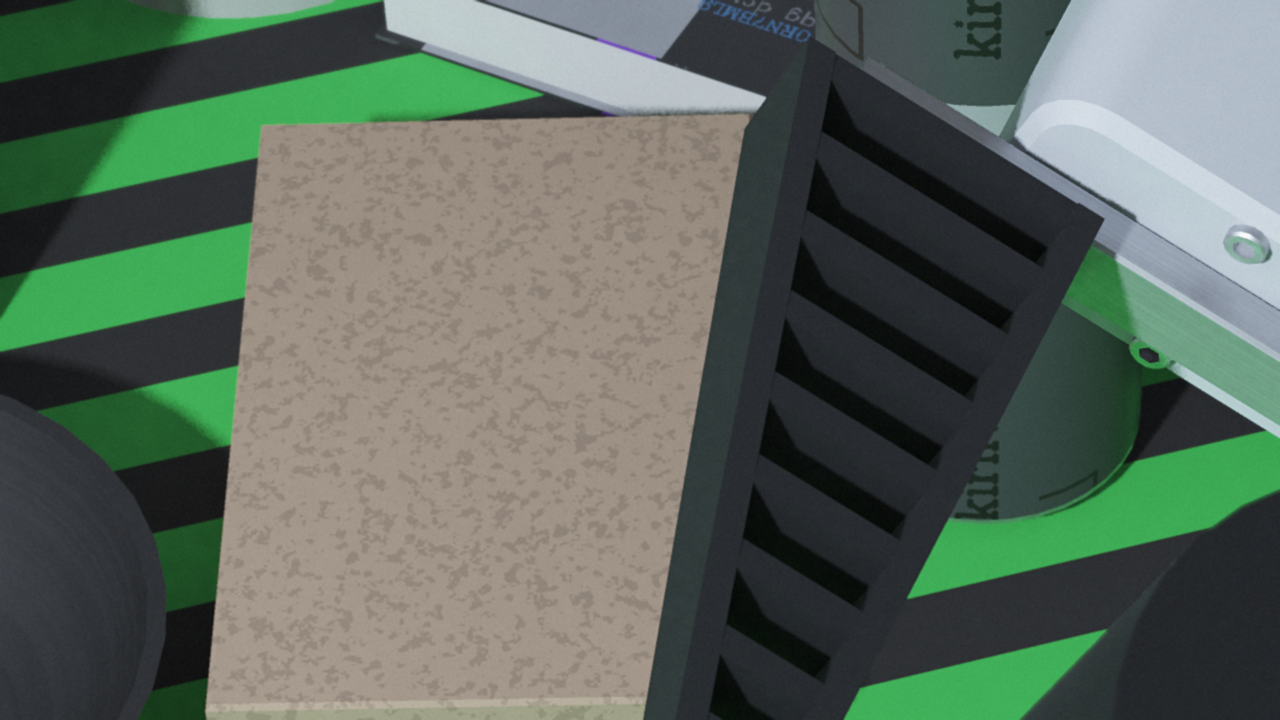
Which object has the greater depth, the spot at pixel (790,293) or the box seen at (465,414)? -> box seen at (465,414)
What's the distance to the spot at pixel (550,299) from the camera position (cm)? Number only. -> 86.8
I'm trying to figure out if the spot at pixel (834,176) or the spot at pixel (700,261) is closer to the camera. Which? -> spot at pixel (834,176)
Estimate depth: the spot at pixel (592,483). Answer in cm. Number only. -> 83.8
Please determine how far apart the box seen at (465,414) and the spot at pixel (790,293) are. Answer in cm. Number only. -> 30.9
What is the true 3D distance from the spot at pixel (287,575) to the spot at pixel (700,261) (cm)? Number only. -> 9.4
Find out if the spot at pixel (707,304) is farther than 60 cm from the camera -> yes
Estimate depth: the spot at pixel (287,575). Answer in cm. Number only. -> 82.7
